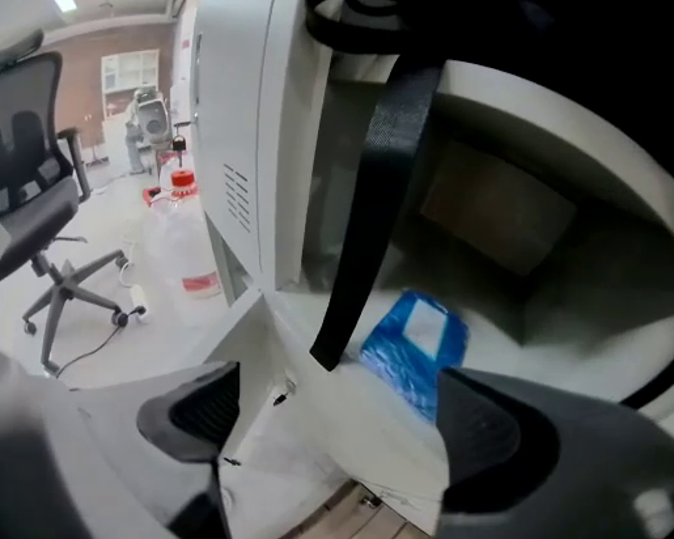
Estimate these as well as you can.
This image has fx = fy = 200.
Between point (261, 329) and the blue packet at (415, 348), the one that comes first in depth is the blue packet at (415, 348).
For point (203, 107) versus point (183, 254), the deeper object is point (183, 254).
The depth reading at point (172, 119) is 82.1 centimeters.
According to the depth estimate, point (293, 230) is 16.3 centimeters from the camera.
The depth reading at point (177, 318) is 62.6 centimeters.
